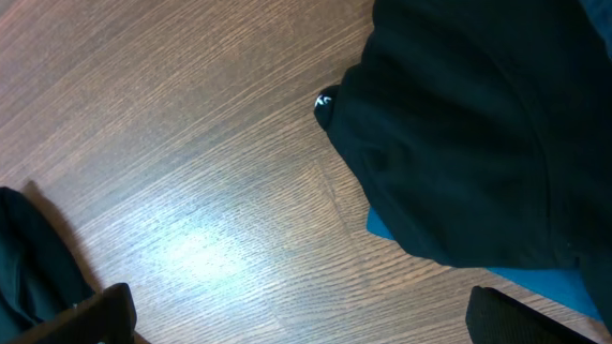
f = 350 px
Question: How far does the camera sit from the point at 336,139?
(a) 7.6 cm
(b) 12.8 cm
(c) 21.8 cm
(d) 4.5 cm
Answer: (c)

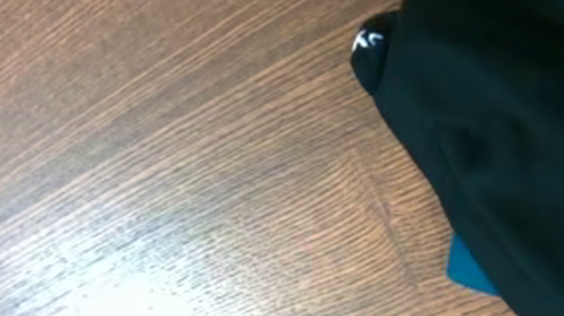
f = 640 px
Question: How far does the camera sit from the point at 244,263?
(a) 26.0 cm
(b) 13.3 cm
Answer: (a)

